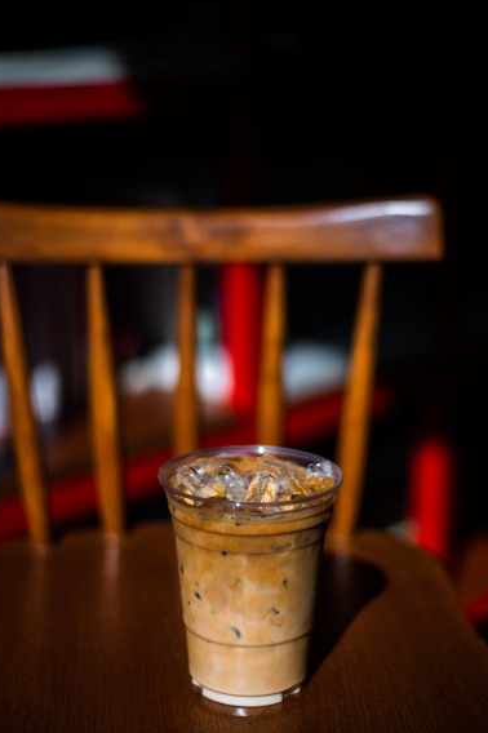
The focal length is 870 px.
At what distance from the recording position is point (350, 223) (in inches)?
40.1

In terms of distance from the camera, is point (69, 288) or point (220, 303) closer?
point (69, 288)

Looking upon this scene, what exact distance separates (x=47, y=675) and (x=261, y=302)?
1274mm

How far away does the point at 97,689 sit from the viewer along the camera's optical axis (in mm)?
637

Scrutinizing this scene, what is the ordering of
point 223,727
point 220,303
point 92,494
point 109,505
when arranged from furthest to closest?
point 220,303 → point 92,494 → point 109,505 → point 223,727

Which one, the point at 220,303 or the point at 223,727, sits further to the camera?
the point at 220,303

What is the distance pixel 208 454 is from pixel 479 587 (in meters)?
1.84

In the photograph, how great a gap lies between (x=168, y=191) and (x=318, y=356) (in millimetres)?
551

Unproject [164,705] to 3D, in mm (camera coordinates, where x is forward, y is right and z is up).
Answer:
(611, -55, -236)

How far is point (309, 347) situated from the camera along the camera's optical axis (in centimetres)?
229

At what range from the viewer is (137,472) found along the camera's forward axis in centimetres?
170

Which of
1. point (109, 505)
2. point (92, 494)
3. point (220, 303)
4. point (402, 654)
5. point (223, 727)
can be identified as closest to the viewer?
point (223, 727)

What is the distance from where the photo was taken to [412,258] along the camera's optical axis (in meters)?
1.00

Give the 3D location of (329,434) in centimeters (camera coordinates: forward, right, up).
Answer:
(203, 20, -16)

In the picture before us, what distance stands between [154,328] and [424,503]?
851mm

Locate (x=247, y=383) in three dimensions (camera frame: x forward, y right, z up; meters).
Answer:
(1.89, 0.01, -0.04)

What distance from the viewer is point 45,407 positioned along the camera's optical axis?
1.83m

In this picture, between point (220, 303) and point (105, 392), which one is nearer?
point (105, 392)

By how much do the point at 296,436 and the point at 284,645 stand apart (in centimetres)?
132

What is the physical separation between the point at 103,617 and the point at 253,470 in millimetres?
232

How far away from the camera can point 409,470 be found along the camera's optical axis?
2.85 metres

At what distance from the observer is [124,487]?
40.9 inches

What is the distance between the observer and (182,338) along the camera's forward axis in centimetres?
105
